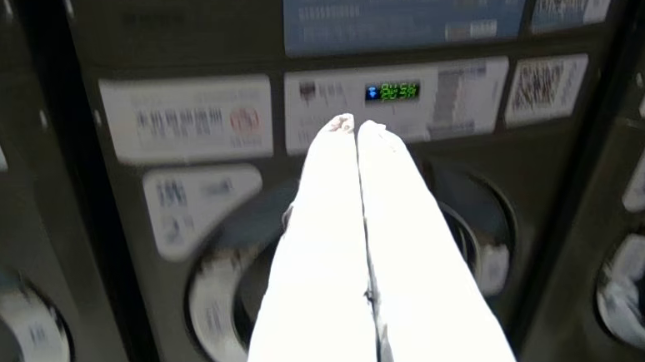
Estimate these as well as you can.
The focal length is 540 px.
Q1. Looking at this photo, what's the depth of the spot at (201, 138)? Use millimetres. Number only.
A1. 663

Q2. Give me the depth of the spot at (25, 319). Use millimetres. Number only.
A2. 802

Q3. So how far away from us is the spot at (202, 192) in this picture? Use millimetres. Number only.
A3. 713

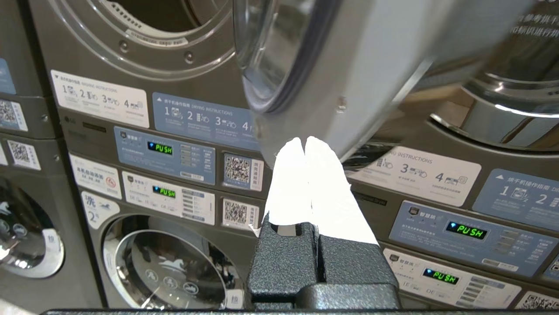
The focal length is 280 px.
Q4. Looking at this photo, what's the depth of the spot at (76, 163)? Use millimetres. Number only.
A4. 844

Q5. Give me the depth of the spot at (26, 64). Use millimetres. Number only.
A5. 756

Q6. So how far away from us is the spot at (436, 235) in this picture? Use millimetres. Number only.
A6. 594

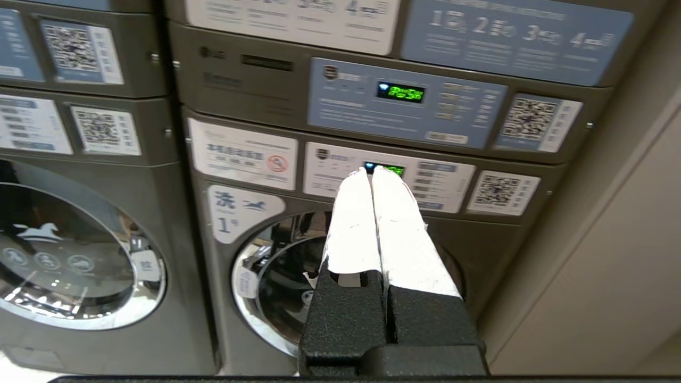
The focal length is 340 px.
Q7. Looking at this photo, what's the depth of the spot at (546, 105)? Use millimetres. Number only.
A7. 520

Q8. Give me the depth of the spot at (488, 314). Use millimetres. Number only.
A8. 896

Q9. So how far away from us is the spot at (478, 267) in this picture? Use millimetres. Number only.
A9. 749

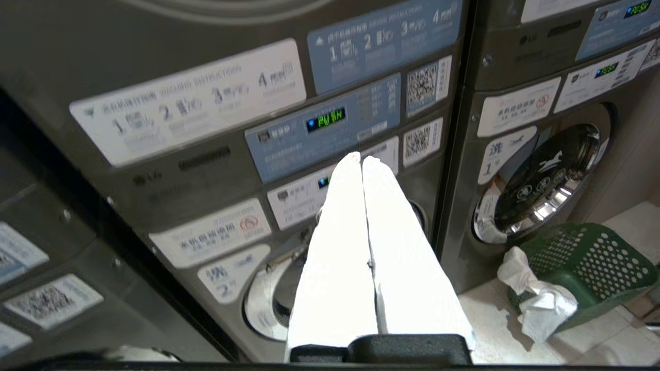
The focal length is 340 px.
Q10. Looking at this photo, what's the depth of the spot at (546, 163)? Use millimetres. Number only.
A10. 1024

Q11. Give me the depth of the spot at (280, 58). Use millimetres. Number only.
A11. 462

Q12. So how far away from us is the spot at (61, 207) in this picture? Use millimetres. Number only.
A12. 491

